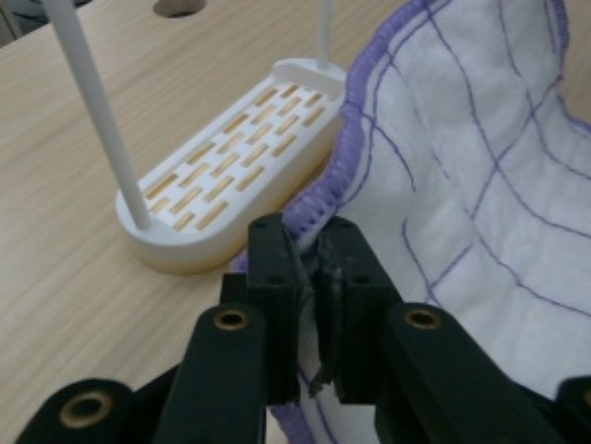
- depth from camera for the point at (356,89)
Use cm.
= 15.3
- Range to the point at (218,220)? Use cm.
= 20.2
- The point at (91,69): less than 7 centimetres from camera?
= No.
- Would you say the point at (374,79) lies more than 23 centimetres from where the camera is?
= No.
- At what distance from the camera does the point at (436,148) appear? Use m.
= 0.198
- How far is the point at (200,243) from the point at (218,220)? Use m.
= 0.014
